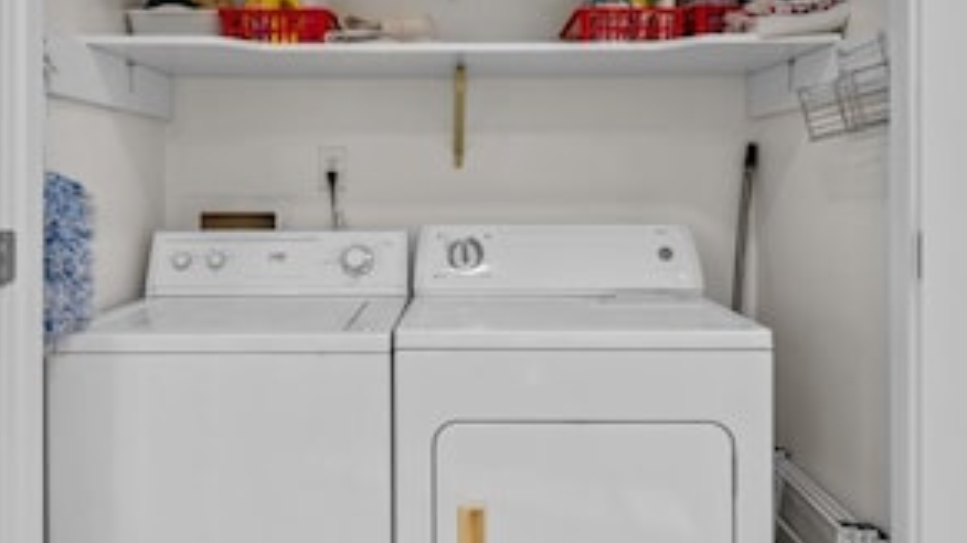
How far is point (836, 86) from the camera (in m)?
1.984
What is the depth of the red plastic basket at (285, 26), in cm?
226.4
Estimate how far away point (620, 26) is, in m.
2.299
